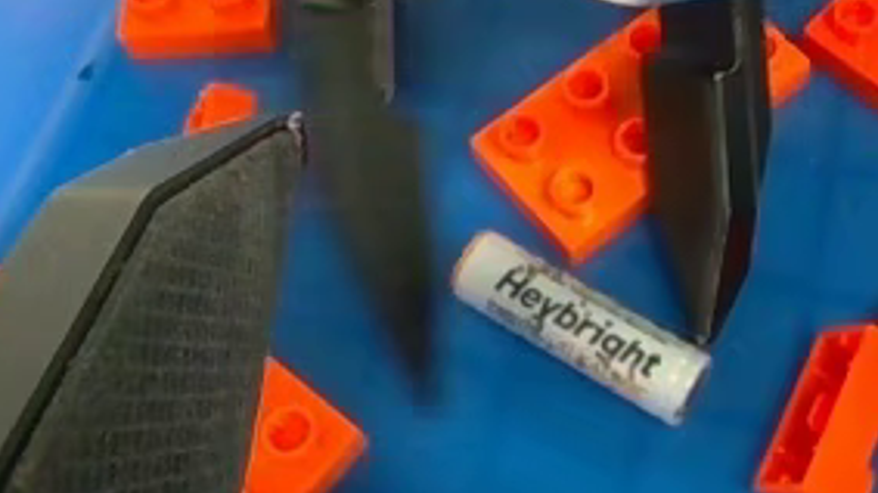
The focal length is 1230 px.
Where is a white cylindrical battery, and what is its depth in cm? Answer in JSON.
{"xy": [649, 367], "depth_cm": 20.1}
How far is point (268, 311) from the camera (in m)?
0.093
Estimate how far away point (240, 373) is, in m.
0.085
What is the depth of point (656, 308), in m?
0.216
